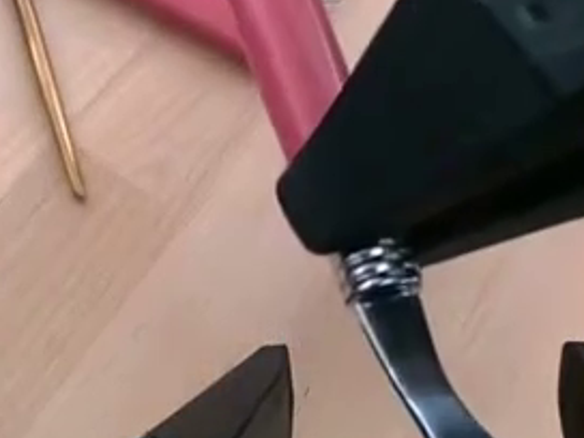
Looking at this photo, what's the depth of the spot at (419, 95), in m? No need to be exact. 0.09
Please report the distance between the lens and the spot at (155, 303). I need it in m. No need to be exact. 0.21
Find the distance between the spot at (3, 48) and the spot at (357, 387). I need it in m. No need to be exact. 0.15
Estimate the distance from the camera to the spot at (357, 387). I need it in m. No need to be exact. 0.21
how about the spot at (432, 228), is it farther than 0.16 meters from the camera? Nope
